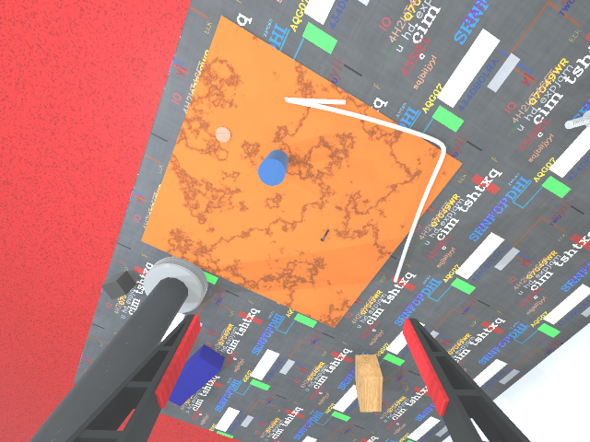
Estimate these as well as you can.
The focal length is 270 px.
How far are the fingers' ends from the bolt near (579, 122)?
about 0.410 meters

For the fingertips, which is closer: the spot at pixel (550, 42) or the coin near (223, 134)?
the coin near (223, 134)

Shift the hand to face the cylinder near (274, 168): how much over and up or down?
0.029 meters left / 0.020 meters up

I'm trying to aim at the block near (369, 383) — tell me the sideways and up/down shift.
0.110 meters right / 0.329 meters down

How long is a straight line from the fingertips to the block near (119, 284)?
about 0.396 meters

